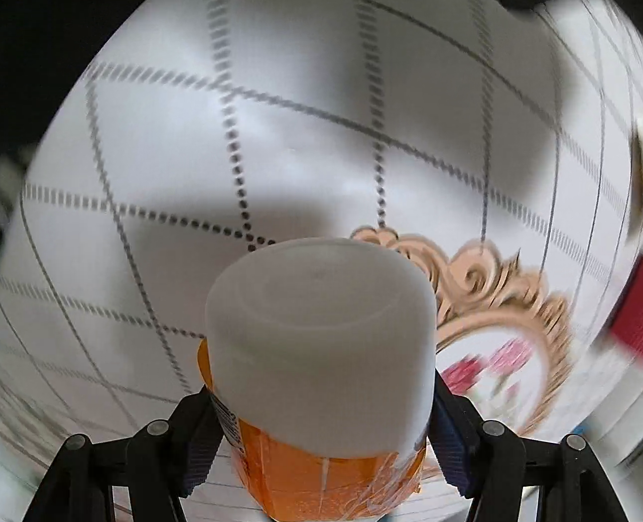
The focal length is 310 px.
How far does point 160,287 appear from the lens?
0.133m

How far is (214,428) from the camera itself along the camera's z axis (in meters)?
0.087

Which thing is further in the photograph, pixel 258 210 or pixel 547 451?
pixel 258 210

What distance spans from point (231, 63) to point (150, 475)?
13.7 centimetres

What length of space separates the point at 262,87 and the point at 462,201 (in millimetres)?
105

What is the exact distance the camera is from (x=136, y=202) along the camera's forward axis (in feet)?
0.377

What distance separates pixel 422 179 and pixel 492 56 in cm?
7.7

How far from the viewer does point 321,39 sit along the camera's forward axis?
0.098m

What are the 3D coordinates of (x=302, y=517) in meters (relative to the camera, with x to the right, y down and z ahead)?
(-0.007, 0.092, 0.081)

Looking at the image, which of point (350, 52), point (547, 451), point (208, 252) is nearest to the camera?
point (547, 451)

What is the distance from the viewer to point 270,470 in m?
0.074

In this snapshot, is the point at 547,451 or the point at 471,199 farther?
the point at 471,199

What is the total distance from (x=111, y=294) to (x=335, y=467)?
0.439 feet

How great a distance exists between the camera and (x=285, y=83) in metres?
0.105

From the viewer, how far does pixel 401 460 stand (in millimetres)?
76

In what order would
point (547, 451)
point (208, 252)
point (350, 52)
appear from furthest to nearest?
point (208, 252)
point (350, 52)
point (547, 451)

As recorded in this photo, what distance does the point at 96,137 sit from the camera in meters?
0.099

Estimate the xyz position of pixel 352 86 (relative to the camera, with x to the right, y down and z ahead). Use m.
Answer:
(0.012, -0.071, 0.109)

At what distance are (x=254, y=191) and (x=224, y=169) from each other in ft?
0.052

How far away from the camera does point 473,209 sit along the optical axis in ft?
0.458

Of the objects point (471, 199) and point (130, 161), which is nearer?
point (130, 161)

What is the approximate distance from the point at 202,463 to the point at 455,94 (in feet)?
0.571

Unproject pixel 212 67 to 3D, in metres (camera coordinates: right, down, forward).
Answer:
(-0.043, -0.077, 0.097)
